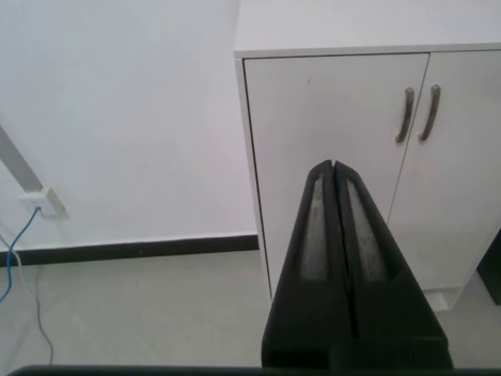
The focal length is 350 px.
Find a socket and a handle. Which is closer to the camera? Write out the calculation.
Socket: at (43, 200), depth ≈ 88.0 cm
Handle: at (402, 136), depth ≈ 52.9 cm
Depths: 52.9 < 88.0
Closer: handle
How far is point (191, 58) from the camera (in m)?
0.70
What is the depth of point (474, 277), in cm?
107.4
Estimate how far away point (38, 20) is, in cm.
62.8
